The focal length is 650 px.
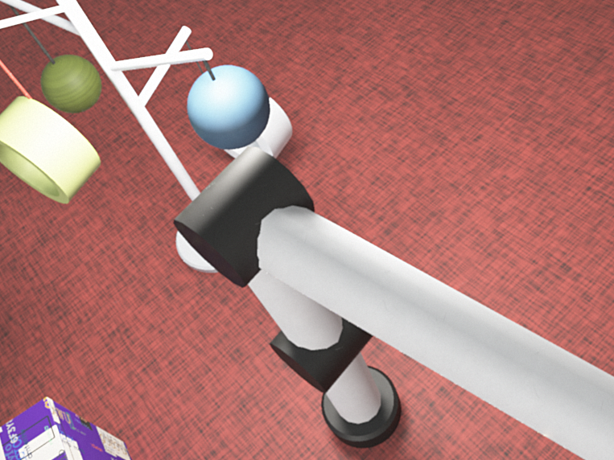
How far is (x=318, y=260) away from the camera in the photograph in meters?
0.388

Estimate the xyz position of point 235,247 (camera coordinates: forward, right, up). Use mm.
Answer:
(392, -43, -10)

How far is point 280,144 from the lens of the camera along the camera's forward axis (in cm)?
84.6

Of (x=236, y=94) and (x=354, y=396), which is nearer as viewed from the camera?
(x=236, y=94)

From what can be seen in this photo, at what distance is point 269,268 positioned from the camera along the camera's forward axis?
0.405 m

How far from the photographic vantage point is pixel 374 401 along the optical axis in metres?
0.655

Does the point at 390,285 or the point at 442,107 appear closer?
the point at 390,285

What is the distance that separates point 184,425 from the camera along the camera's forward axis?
0.758 m

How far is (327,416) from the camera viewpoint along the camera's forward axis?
68.4cm

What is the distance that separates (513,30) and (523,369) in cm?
75.2

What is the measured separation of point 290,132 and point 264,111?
29.2cm

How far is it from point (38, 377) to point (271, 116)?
0.456m

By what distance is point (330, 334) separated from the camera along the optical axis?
516 millimetres

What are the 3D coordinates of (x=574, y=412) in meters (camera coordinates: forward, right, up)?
(0.347, 0.143, -0.098)

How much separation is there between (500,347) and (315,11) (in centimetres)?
88.4

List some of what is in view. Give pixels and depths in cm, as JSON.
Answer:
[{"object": "ball", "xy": [71, 84], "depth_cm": 72.4}]

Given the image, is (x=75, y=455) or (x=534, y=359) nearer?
(x=534, y=359)

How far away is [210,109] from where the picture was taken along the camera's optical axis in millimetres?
549
